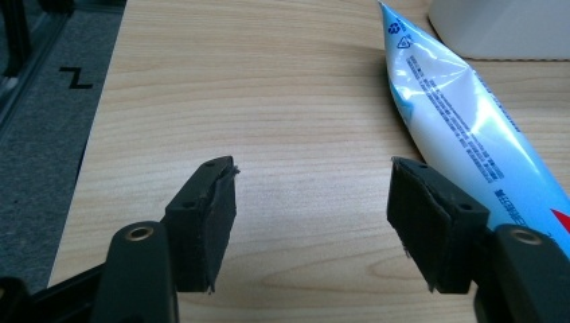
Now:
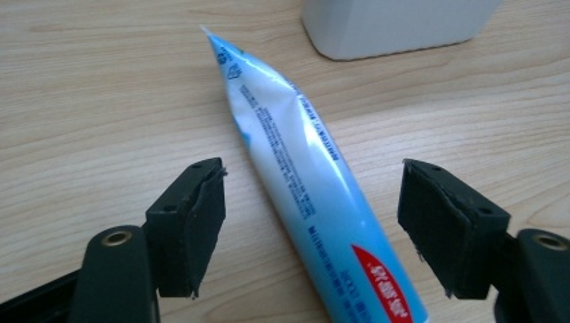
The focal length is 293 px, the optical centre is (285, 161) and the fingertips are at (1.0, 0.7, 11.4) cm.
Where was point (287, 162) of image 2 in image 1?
[463, 129]
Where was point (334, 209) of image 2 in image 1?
[523, 175]
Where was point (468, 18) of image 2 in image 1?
out of view
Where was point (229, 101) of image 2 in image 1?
[390, 70]
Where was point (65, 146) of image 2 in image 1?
[219, 91]
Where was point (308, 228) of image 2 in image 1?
[494, 191]
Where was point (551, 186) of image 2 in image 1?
out of view
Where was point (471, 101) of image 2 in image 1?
out of view
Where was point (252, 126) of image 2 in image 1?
[415, 95]
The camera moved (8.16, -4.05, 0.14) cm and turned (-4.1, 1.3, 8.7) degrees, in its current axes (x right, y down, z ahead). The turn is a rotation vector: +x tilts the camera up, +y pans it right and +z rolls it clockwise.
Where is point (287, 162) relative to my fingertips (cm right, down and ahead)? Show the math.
Same point in image 1: (463, 129)
Lens distortion: small
With the camera's turn undone = (463, 129) rotated by (4.1, -1.3, -8.7) degrees = (448, 82)
Parallax in x = 448 - 287 = 161 px
Pixels from centre = 448 - 285 = 163 px
Depth = (focal length * move right - pixels from centre * move ahead) / parallax = (293 * 8.16 - 163 * 0.14) / 161 = (2390.88 - 22.82) / 161 = 2368.06 / 161 = 14.7 cm
Right of the camera = (x - centre x) * depth / focal length = (287 - 285) * 14.7 / 293 = 0.1 cm
Down from the camera = (y - centre y) * depth / focal length = (162 - 161) * 14.7 / 293 = 0.1 cm
Offset = (right, down, depth) - fingertips = (0.1, 0.1, 14.7) - (1.0, 0.7, 11.4) = (-0.9, -0.6, 3.3) cm
Would closing now pinch that exact spot? no
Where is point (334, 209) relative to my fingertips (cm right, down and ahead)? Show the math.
Same point in image 1: (523, 175)
Lens distortion: small
With the camera's turn undone = (523, 175) rotated by (4.1, -1.3, -8.7) degrees = (511, 119)
Parallax in x = 511 - 334 = 177 px
Pixels from centre = 511 - 285 = 226 px
Depth = (focal length * move right - pixels from centre * move ahead) / parallax = (293 * 8.16 - 226 * 0.14) / 177 = (2390.88 - 31.64) / 177 = 2359.24 / 177 = 13.3 cm
Right of the camera = (x - centre x) * depth / focal length = (334 - 285) * 13.3 / 293 = 2.2 cm
Down from the camera = (y - centre y) * depth / focal length = (209 - 161) * 13.3 / 293 = 2.2 cm
Offset = (right, down, depth) - fingertips = (2.2, 2.2, 13.3) - (1.0, 0.7, 11.4) = (1.2, 1.5, 1.9) cm
Would closing now pinch that exact spot? no
